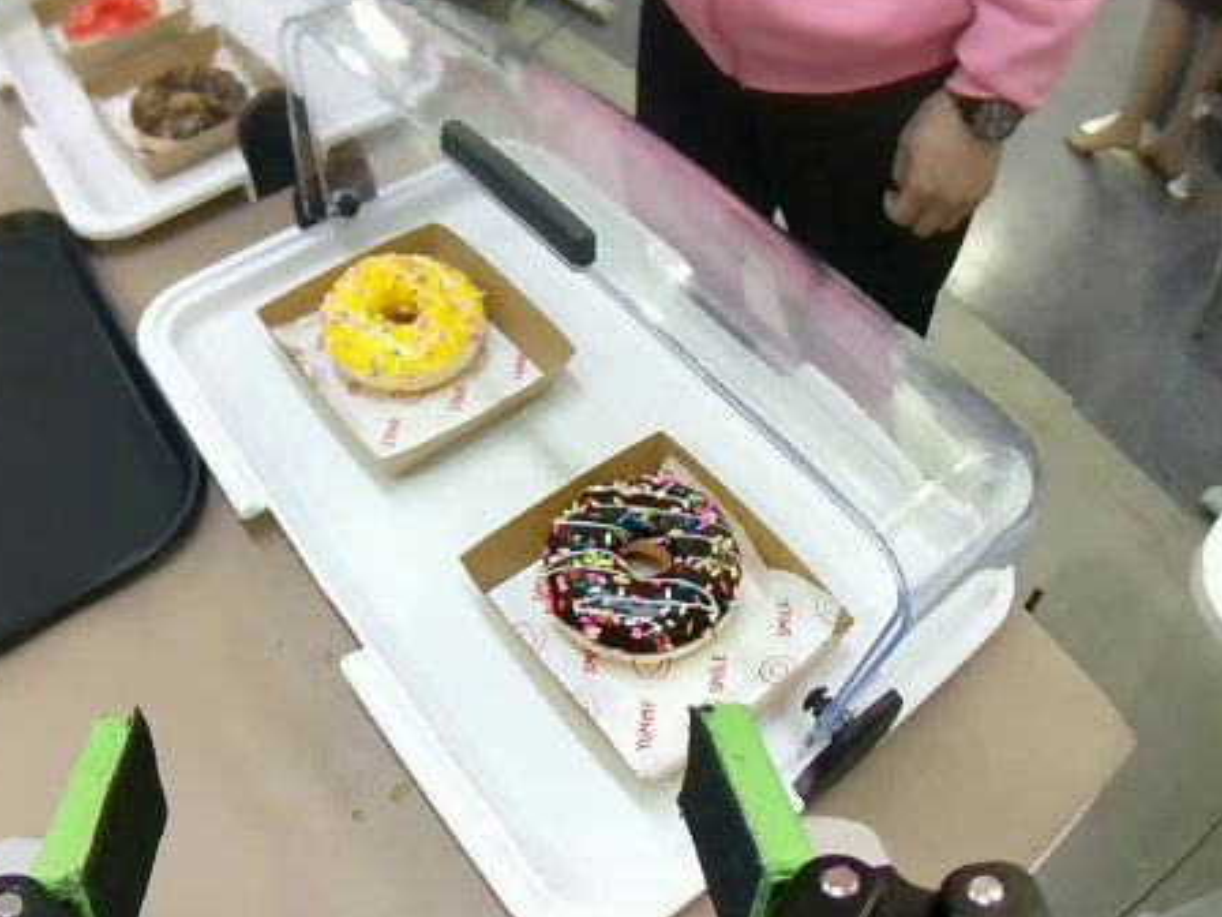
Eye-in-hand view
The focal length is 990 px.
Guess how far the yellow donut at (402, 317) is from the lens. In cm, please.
55.4

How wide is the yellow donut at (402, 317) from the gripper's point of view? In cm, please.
8.9

